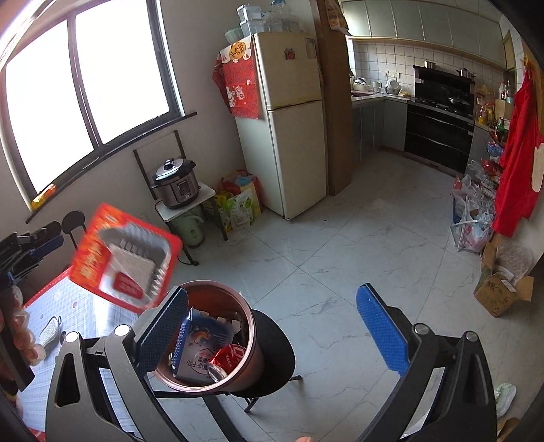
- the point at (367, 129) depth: 6.9 feet.
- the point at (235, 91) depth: 4.0 feet.
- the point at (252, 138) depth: 4.7 feet.
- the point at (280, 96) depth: 3.6 feet.
